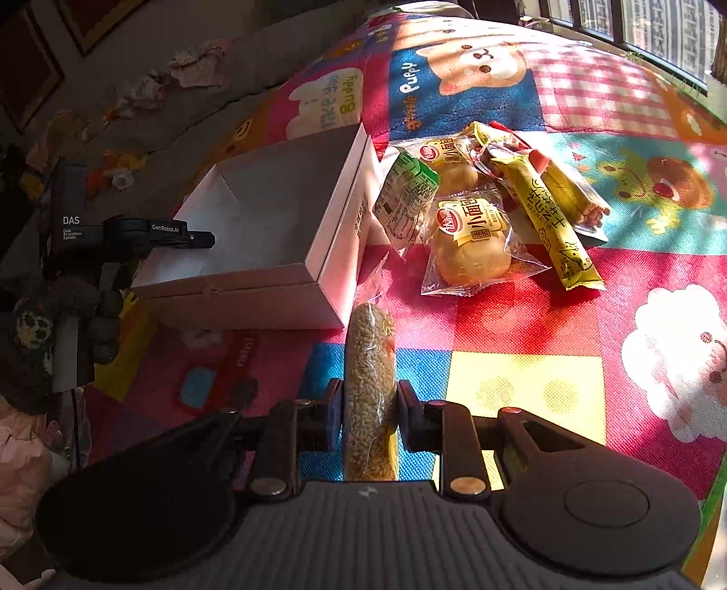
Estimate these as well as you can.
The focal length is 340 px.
true distance the box seen at (291, 217) to the long yellow stick packet seen at (549, 227) = 25.0 cm
the green-and-white packet seen at (407, 199) → the surface at (387, 201) length = 2.3 cm
camera range to the green-and-white packet seen at (407, 199) = 24.5 cm
the long yellow stick packet seen at (549, 227) distance to camera = 21.4 cm
